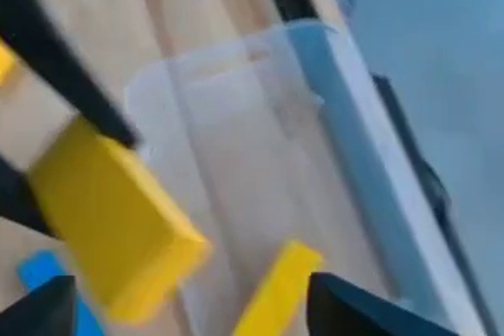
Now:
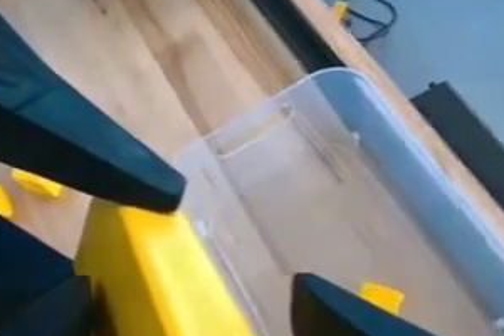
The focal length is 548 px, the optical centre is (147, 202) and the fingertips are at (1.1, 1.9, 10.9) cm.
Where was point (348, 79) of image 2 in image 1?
[322, 36]
